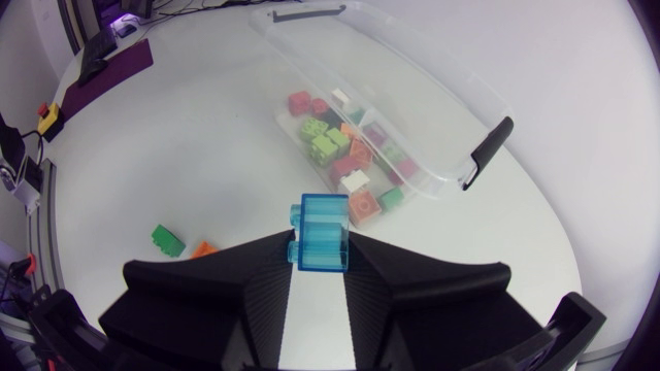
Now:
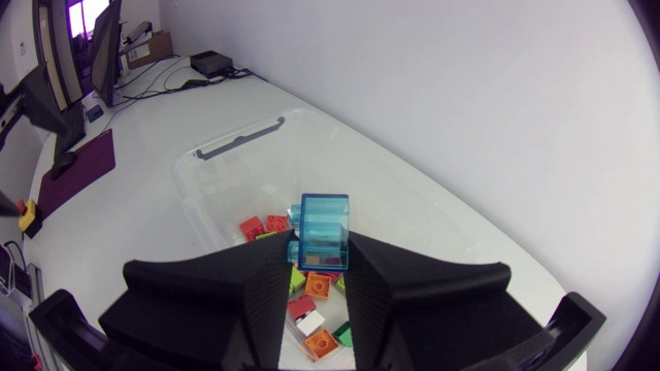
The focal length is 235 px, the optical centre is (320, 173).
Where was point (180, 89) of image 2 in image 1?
[220, 6]
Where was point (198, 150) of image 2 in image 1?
[273, 11]
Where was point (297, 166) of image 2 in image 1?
[349, 51]
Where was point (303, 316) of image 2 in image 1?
[348, 175]
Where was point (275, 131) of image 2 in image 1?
[337, 15]
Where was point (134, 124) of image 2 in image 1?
[173, 33]
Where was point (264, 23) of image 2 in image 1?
out of view
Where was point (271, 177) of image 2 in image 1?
[326, 55]
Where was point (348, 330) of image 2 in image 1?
[390, 192]
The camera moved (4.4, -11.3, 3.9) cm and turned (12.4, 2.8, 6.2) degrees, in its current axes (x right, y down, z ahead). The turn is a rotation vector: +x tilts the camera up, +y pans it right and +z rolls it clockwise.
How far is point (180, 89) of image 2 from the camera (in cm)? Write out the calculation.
Same point in image 1: (220, 6)
Lens distortion: too large to triangulate
Estimated depth ~ 71.2 cm
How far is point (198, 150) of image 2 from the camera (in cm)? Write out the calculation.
Same point in image 1: (273, 11)
Lens distortion: too large to triangulate
Estimated depth ~ 23.1 cm
